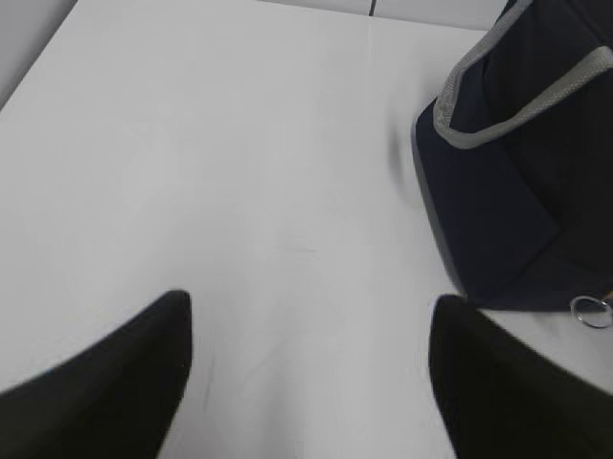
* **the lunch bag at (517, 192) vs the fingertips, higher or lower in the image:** higher
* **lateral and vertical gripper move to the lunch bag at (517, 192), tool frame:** right 147 mm and down 35 mm
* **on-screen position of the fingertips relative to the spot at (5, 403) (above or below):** above
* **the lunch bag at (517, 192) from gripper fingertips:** 269 mm
